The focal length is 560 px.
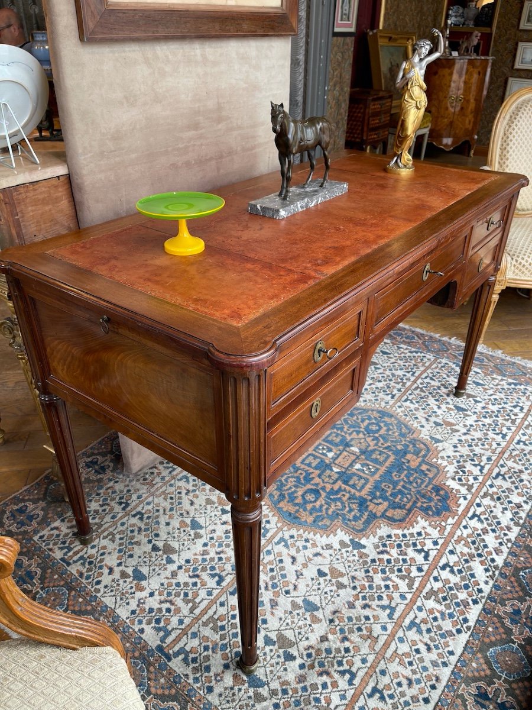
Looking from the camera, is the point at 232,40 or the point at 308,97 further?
the point at 308,97

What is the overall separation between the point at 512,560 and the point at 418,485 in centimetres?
42

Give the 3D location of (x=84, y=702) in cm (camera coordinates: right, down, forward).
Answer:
(-28, 53, 86)

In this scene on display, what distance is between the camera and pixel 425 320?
345 centimetres

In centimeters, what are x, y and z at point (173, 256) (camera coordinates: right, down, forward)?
(-23, -25, 139)

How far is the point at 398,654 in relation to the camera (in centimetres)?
153

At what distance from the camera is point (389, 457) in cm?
228

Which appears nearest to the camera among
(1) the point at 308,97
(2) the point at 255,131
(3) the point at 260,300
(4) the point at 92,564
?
(3) the point at 260,300

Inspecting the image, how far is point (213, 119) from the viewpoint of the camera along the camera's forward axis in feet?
6.69

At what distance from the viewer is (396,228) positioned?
1583 millimetres

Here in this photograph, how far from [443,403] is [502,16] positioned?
19.3ft

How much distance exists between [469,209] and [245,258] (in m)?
0.83

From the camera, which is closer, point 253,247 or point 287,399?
point 287,399

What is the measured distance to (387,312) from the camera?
1.54m

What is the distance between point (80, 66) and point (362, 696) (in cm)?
185

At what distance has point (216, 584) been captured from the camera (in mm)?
1731

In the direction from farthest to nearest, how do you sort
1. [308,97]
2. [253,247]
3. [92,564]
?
[308,97], [92,564], [253,247]

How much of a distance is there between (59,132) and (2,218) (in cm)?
76

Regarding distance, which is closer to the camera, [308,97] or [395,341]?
[308,97]

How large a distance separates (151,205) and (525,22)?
671 cm

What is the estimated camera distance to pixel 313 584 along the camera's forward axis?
173cm

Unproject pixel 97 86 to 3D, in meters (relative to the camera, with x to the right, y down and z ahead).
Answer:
(-0.49, -0.78, 1.60)

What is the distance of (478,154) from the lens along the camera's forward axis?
280 inches
